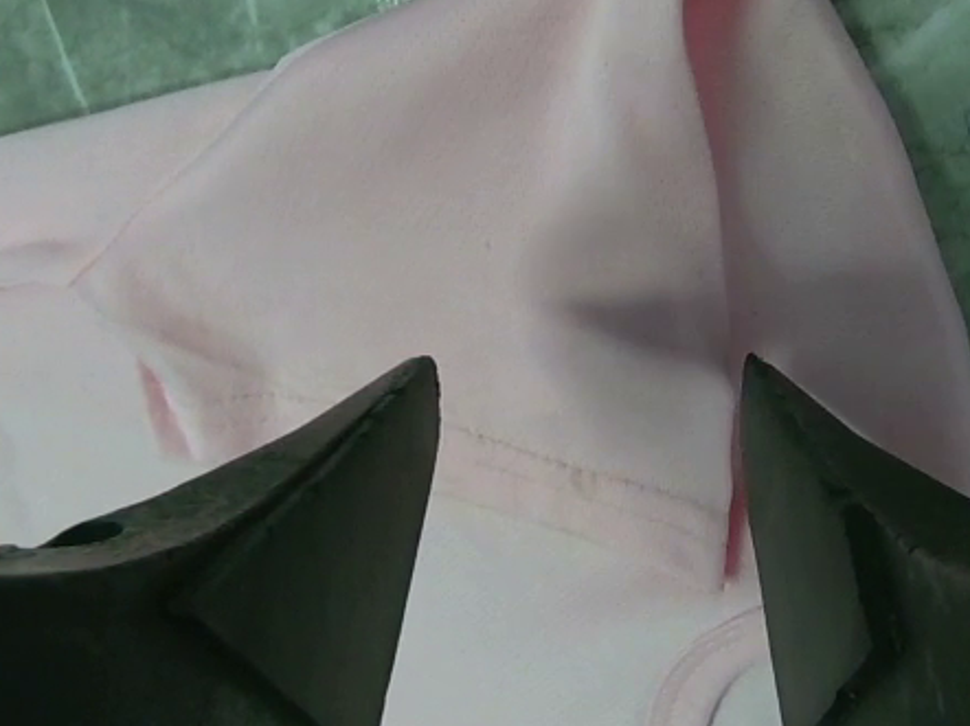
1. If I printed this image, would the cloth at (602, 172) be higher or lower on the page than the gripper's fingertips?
higher
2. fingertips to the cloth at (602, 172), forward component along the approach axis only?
about 2.9 cm
